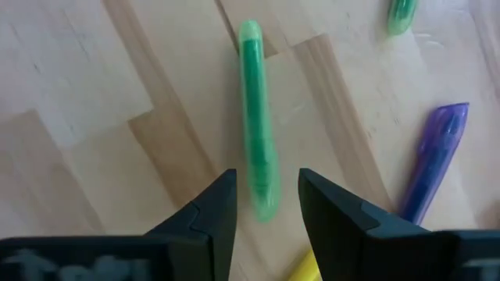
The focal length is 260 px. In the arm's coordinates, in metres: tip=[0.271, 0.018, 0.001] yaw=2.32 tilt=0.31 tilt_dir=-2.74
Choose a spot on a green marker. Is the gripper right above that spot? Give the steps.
Green marker: pixel (264, 182)
Going straight down, the gripper lands at: (266, 174)
Error right in the image ≈ -0.001 m
Error up in the image ≈ -0.004 m
Image right, in the arm's axes = (cos(yaw), sin(yaw)) = (cos(2.32), sin(2.32)) = (-0.681, 0.732)
Image up, in the arm's axes = (-sin(yaw), cos(yaw)) = (-0.732, -0.681)
Move = error right × image right + error up × image up = -0.001 × (-0.681, 0.732) + (-0.004) × (-0.732, -0.681) = (0.004, 0.002) m
Goal = tip + move = (0.271, 0.018) + (0.004, 0.002) = (0.275, 0.020) m
Distance to move = √(0.004² + 0.002²) = 0.004 m
Lined up (within 0.02 m)? 0.004 < 0.02, so yes
